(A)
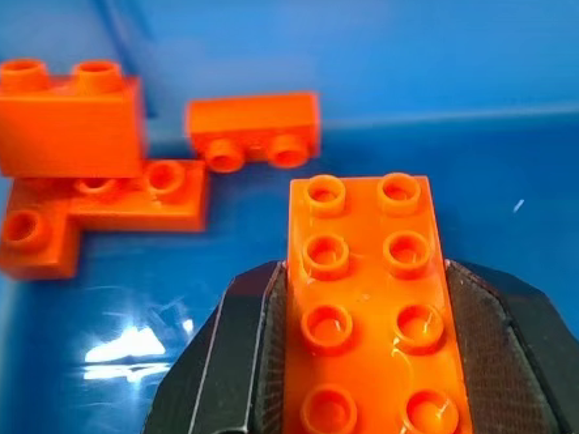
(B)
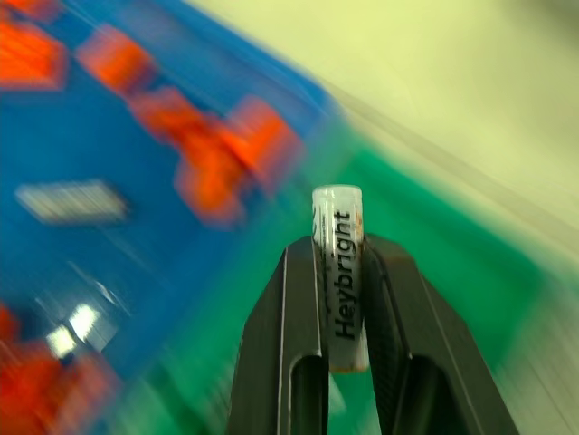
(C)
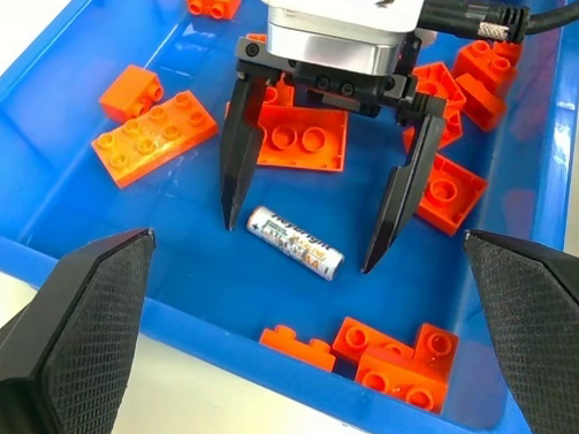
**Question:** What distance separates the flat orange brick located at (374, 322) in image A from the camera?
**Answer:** 0.096 meters

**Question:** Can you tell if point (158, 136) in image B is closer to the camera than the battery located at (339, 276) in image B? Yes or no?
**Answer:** no

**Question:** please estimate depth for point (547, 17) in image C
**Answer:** 0.136 meters

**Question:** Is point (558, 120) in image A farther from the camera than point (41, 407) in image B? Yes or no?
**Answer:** no

